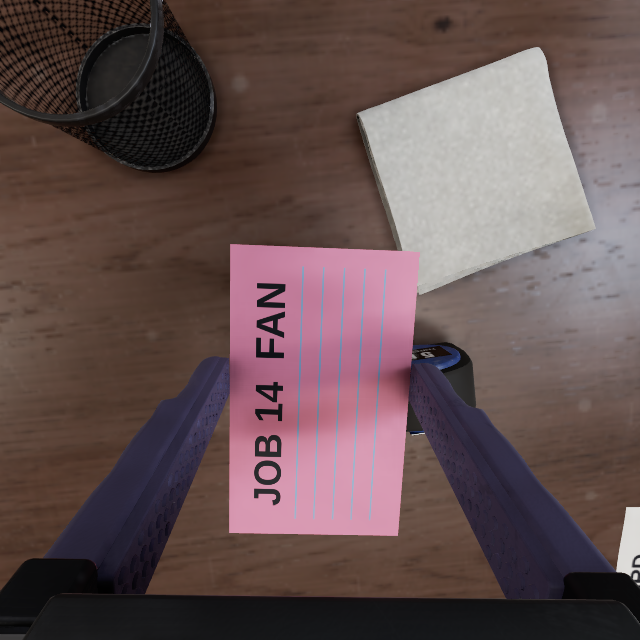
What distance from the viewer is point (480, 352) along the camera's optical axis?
0.906 ft

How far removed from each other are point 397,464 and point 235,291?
0.336 ft

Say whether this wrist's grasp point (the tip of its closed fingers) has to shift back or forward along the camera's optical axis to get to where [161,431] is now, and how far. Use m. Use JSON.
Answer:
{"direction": "back", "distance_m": 0.059}

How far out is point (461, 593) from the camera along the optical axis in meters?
0.307

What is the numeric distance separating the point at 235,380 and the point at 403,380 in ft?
0.233

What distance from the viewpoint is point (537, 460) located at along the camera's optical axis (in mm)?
290

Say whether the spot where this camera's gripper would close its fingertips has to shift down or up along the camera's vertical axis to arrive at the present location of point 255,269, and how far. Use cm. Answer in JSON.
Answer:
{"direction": "up", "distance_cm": 4.5}

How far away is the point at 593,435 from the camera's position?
0.288 m

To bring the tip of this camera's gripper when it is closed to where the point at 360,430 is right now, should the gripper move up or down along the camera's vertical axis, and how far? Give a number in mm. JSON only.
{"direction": "down", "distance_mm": 23}

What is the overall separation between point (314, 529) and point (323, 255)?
0.122m

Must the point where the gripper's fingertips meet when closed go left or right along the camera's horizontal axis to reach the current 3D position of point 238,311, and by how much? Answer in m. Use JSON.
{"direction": "left", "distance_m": 0.033}

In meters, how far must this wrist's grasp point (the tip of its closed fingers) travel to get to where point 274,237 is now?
0.127

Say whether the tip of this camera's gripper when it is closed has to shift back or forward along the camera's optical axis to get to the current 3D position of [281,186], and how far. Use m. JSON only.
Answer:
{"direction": "forward", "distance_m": 0.088}

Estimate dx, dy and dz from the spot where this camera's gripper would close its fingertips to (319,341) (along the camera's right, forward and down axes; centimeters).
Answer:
(0.0, -0.4, -1.6)

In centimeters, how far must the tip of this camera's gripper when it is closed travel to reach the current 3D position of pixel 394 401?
3.3

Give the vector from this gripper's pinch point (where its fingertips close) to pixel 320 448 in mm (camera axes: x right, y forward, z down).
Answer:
(0, 4, 31)

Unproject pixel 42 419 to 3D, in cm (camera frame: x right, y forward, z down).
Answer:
(-19.6, 27.6, 7.0)

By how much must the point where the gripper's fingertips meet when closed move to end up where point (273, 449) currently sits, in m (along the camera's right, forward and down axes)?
(-0.020, 0.003, 0.031)

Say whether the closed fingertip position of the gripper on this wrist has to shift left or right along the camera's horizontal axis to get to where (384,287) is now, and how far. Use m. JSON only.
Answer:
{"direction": "right", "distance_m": 0.026}

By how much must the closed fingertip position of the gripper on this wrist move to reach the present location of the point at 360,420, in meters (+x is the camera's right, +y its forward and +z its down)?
(0.017, 0.002, 0.018)
